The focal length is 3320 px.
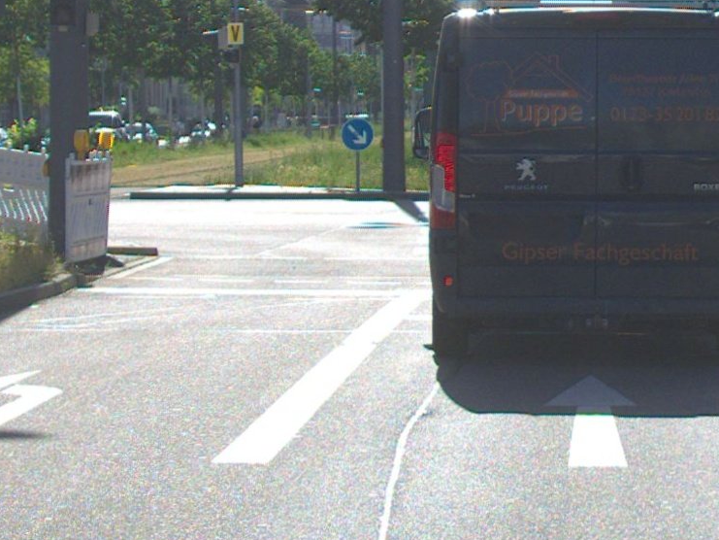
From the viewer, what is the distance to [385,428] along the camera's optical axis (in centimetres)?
1632

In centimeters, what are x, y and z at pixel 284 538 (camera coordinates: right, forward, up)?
(-27, 1211, -97)

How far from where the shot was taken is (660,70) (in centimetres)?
1999

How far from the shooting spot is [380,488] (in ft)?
45.5

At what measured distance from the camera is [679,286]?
20.0 metres

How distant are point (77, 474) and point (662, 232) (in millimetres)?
6660

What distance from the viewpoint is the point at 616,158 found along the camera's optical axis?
65.2ft

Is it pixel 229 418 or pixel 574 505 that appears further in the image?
pixel 229 418

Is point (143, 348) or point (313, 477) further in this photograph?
point (143, 348)

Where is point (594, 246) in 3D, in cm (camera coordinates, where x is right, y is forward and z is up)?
(142, 2005, 14)

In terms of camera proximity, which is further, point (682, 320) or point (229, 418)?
point (682, 320)

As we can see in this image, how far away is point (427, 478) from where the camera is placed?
14.3 metres

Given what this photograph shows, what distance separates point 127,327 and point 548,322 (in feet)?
12.7

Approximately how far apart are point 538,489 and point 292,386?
16.1ft

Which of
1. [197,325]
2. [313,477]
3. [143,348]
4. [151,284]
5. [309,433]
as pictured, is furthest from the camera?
[151,284]

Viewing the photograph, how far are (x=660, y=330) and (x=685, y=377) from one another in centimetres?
105

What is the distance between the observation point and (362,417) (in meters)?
16.8

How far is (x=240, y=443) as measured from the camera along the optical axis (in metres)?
15.6

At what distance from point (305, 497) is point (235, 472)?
0.89 m

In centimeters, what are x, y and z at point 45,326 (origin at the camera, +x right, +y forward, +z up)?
(-223, 2370, -40)

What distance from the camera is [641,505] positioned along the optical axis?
13215mm

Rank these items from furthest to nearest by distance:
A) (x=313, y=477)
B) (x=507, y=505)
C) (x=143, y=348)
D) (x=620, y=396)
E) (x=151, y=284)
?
1. (x=151, y=284)
2. (x=143, y=348)
3. (x=620, y=396)
4. (x=313, y=477)
5. (x=507, y=505)

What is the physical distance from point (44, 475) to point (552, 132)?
6649 mm
